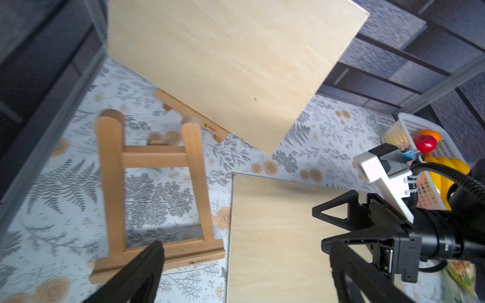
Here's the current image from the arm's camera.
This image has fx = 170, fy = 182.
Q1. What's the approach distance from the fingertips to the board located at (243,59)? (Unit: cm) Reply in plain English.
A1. Moving straight along its axis, the tool tip reaches the level of the board located at (243,59) after 30.4 cm.

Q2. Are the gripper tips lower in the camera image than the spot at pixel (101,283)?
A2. No.

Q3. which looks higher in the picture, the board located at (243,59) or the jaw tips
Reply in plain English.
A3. In the picture, the board located at (243,59) appears higher than the jaw tips.

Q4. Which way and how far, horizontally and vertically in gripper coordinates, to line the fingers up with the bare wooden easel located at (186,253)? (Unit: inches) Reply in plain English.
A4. Aligning the claw with the bare wooden easel located at (186,253) in the gripper's own frame takes 3.8 in to the left and 7.0 in down.

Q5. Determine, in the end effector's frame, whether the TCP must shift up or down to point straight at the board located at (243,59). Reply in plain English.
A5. In gripper coordinates, the vertical direction toward the board located at (243,59) is up.

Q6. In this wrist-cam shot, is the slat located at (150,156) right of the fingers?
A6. No

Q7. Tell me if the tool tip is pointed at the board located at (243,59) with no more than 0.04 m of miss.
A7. No

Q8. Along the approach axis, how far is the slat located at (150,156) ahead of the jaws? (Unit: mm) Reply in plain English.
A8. The along-axis distance from the fingertips to the slat located at (150,156) works out to 93 mm.

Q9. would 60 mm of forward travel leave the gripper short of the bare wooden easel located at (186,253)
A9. Yes

